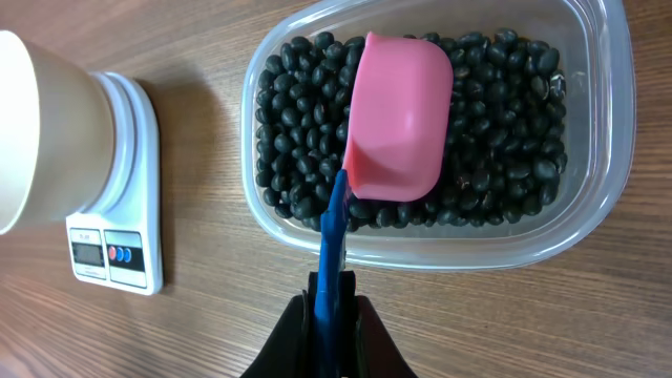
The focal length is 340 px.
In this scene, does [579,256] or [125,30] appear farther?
[125,30]

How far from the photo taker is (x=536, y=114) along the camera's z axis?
14.9 centimetres

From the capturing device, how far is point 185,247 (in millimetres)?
315

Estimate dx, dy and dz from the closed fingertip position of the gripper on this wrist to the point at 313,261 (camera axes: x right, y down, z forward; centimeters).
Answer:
(-1.3, 1.8, 15.0)

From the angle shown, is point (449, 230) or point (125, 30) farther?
point (125, 30)

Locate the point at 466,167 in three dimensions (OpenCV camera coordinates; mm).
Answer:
(64, -10, 163)

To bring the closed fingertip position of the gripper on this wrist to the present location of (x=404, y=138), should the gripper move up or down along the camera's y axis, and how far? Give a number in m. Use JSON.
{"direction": "up", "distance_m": 0.054}

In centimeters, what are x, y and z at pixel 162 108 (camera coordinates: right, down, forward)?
(-16.8, -7.8, 33.4)

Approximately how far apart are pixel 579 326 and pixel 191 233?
0.290 m

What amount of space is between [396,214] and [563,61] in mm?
97

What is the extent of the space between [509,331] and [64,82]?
35.1cm

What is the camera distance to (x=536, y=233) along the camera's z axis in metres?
0.120

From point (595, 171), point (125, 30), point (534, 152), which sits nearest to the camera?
point (595, 171)

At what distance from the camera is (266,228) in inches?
6.77

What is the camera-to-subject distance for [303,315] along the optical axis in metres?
0.079

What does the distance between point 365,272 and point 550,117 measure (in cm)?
13.7

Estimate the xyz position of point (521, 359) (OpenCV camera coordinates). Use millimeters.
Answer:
(101, 91, 180)

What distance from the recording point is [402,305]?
21.2cm

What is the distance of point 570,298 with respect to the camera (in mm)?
169

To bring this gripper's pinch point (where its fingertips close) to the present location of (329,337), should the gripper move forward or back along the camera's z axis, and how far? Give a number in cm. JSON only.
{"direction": "back", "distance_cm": 1.9}

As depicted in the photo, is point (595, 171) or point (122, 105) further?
point (122, 105)

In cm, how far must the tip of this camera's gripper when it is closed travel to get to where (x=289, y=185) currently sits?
8.6

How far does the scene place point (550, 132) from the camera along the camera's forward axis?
148 millimetres

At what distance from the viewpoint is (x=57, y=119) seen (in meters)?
0.248

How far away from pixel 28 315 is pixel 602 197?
67.1cm

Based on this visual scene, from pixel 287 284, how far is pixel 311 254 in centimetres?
3.3

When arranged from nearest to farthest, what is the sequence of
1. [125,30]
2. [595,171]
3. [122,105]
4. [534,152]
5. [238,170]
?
1. [595,171]
2. [534,152]
3. [238,170]
4. [122,105]
5. [125,30]
